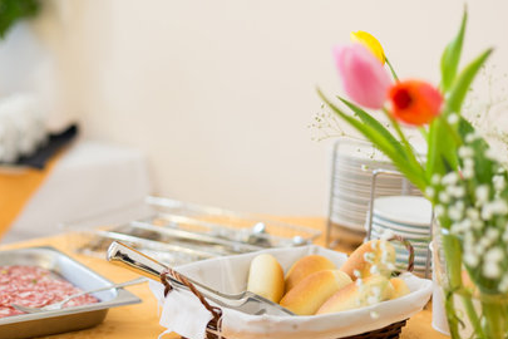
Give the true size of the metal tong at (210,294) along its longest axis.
It's 0.23 m long.
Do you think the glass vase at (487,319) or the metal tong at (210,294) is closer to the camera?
I'd say the glass vase.
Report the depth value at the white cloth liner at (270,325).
Maybe 1.23 m.
